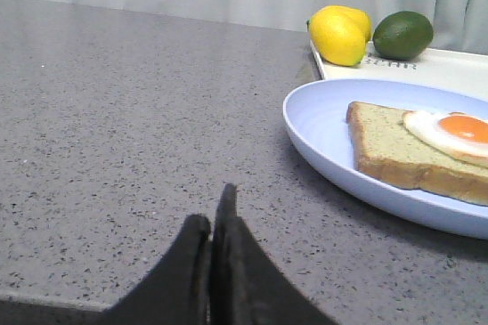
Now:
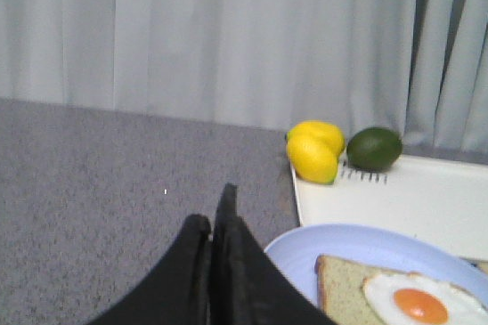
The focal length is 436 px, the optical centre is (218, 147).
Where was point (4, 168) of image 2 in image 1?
[7, 43]
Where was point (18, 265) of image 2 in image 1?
[25, 107]
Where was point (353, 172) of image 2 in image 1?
[380, 61]
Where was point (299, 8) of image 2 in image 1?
out of view
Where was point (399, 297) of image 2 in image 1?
[445, 122]
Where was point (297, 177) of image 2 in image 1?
[321, 59]
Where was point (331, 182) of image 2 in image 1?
[358, 65]
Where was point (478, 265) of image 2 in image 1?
out of view
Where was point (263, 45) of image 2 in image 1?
out of view
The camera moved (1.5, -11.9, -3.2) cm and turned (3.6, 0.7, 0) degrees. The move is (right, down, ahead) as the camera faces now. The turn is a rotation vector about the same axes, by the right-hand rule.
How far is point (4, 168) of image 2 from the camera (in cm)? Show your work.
Same point in image 1: (7, 43)
Lens distortion: small
With the camera's turn undone = (7, 43) rotated by (-3.6, -0.7, 0) degrees = (3, 71)
Parallax in y = 71 - 168 = -97 px
Pixels from centre = 71 - 147 = -76 px
Depth = (focal length * move down - pixels from centre * move ahead) / parallax = (436 * (-11.9) - (-76) * (-3.2)) / (-97) = (-5188.4 - 243.2) / (-97) = -5431.6 / (-97) = 56.0 cm
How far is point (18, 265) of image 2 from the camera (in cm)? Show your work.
Same point in image 1: (25, 107)
Lens distortion: small
With the camera's turn undone = (25, 107) rotated by (-3.6, -0.7, 0) degrees = (19, 134)
Parallax in y = 134 - 265 = -131 px
Pixels from centre = 134 - 147 = -13 px
Depth = (focal length * move down - pixels from centre * move ahead) / parallax = (436 * (-11.9) - (-13) * (-3.2)) / (-131) = (-5188.4 - 41.6) / (-131) = -5230 / (-131) = 39.9 cm
